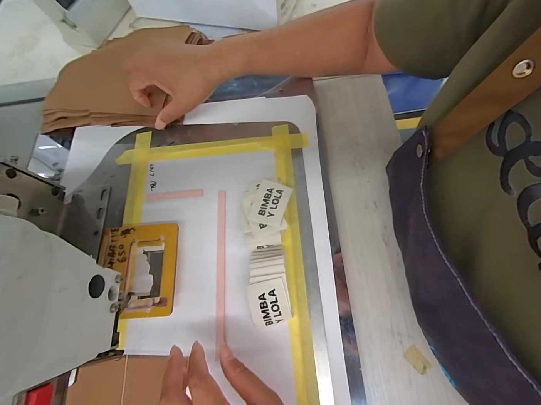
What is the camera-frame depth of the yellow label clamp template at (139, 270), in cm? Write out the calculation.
Edges: (137, 225), (137, 318)
Real span across the line of sight: about 11.1 cm
Apparent span = 318 - 225 = 93 px
Focal length: about 250 px
Depth = focal length * real span / apparent span = 250 * 11.1 / 93 = 29.8 cm
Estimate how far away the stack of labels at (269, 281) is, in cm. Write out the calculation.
Edges: (261, 248), (272, 326)
Real span across the line of sight: about 8.9 cm
Apparent span = sqrt((272 - 261)^2 + (326 - 248)^2) = 79 px
Depth = focal length * real span / apparent span = 250 * 8.9 / 79 = 28.2 cm
